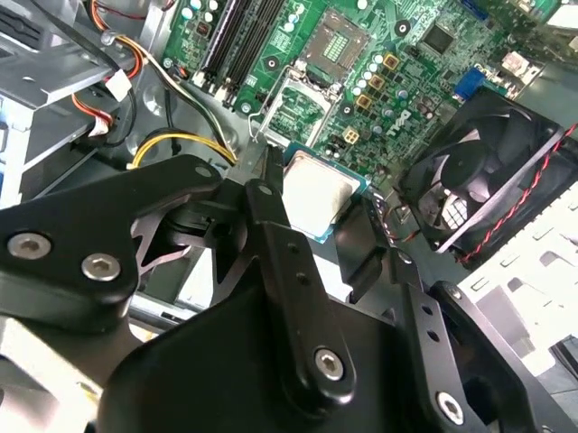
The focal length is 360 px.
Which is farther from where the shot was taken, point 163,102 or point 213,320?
point 163,102

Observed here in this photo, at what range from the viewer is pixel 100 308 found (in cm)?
6.2

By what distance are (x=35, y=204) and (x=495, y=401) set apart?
11.7 cm

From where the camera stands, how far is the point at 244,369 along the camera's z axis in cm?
6.4

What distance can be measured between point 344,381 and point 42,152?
0.23 metres

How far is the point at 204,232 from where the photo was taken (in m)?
0.11

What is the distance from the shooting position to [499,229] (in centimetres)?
19.8

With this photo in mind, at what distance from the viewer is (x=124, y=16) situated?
287 millimetres

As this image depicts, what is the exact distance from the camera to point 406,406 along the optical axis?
7.1cm

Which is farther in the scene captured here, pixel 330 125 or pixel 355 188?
pixel 330 125

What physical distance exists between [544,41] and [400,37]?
0.10m

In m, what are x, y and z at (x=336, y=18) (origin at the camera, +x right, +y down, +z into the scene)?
(0.037, -0.149, 0.272)

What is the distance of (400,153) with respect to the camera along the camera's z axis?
0.33 metres

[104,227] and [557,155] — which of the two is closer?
[104,227]

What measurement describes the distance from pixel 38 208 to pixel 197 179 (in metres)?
0.04

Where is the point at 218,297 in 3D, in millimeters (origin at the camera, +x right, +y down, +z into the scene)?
(-21, 25, 107)

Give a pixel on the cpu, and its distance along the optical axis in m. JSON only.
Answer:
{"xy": [315, 194], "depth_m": 0.153}

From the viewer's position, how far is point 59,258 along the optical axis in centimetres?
6.4
